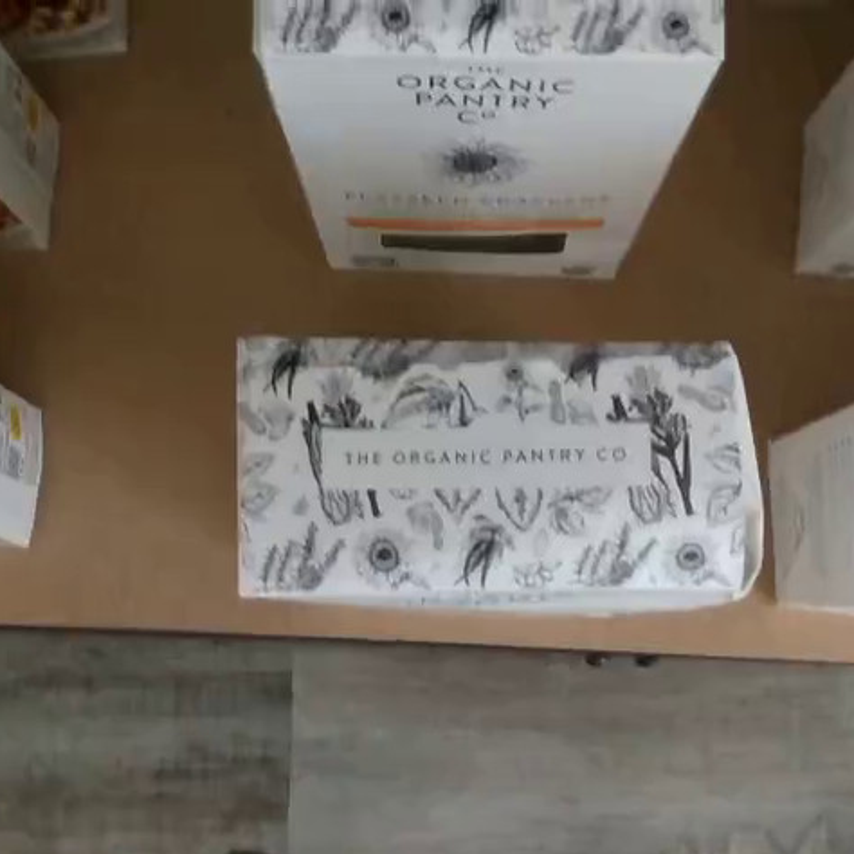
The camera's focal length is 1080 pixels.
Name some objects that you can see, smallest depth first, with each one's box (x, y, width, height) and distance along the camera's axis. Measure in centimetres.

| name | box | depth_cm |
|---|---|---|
| white patterned box | [238, 337, 524, 277] | 25.2 |
| white carton | [256, 0, 468, 277] | 32.7 |

